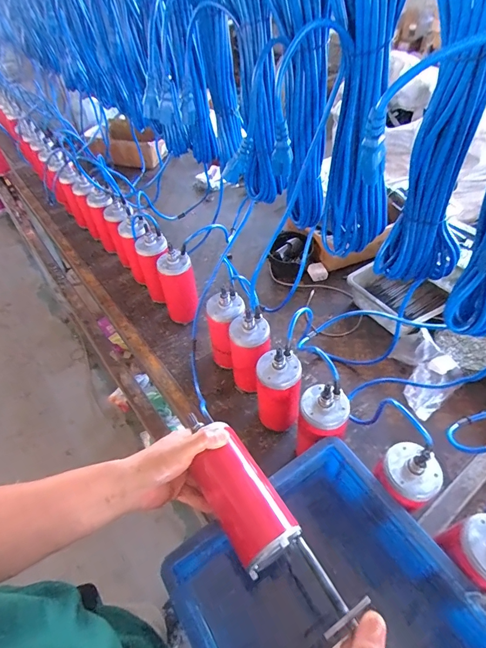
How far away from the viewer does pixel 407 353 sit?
0.824 m

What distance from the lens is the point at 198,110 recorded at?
0.642 meters

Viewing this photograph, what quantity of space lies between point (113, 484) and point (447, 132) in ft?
1.715

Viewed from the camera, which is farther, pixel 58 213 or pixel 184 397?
pixel 58 213

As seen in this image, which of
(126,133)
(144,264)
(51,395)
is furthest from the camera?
(51,395)

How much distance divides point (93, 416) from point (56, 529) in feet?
4.267

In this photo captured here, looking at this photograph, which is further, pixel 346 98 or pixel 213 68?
pixel 213 68

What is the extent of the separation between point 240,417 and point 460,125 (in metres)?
0.577

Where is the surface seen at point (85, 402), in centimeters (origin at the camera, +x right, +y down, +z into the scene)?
(-72.0, 35.6, 166.8)

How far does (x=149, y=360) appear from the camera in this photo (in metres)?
0.833

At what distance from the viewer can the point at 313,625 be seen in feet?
1.801

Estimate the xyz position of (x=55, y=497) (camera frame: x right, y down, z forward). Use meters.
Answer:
(-0.207, 0.191, 0.405)

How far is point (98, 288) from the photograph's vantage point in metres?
0.996

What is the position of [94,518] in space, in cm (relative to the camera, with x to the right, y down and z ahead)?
(-17.0, 22.3, 42.1)

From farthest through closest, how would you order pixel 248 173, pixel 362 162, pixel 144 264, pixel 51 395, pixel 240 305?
pixel 51 395
pixel 144 264
pixel 240 305
pixel 248 173
pixel 362 162

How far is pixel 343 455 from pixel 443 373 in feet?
1.078

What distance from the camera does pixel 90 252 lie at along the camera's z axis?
41.39 inches

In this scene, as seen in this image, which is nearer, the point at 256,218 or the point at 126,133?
the point at 256,218

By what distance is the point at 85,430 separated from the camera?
1.596 m

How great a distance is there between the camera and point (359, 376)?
2.570 feet

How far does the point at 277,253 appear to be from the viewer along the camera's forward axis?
0.968 meters

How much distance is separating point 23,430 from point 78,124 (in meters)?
1.264

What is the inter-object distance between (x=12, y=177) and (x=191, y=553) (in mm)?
1520
